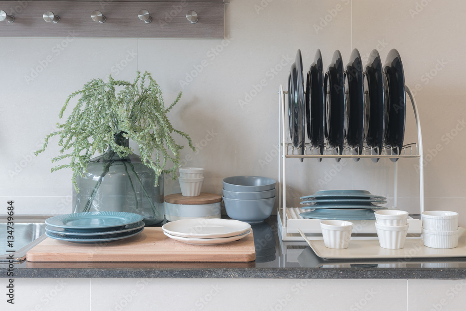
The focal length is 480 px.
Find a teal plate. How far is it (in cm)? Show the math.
Position in the image: (95, 233)
Edge pixels: (46, 230), (145, 224)
Apparent span = √((145 − 46)² + (230 − 224)²) = 99 px
True span ≈ 23.1 cm
Distance = focal length × true span / apparent span = 480 × 23.1 / 99 = 112.0 cm
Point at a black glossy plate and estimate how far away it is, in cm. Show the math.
Position in the image: (395, 101)
Edge pixels: (394, 49), (395, 159)
Apparent span = √((395 − 394)² + (159 − 49)²) = 110 px
True span ≈ 28.6 cm
Distance = focal length × true span / apparent span = 480 × 28.6 / 110 = 124.8 cm
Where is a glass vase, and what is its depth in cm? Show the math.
Position in the image: (120, 187)
Edge pixels: (78, 177), (163, 197)
Apparent span = √((163 − 78)² + (197 − 177)²) = 87 px
True span ≈ 24.1 cm
Distance = focal length × true span / apparent span = 480 × 24.1 / 87 = 133.0 cm
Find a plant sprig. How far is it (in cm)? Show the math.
Position in the image: (115, 120)
Edge pixels: (45, 137), (187, 134)
Apparent span = √((187 − 45)² + (137 − 134)²) = 142 px
True span ≈ 38.6 cm
Distance = focal length × true span / apparent span = 480 × 38.6 / 142 = 130.5 cm
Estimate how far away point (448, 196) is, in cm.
149.9
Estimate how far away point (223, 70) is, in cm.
150.8
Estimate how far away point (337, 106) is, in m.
1.25
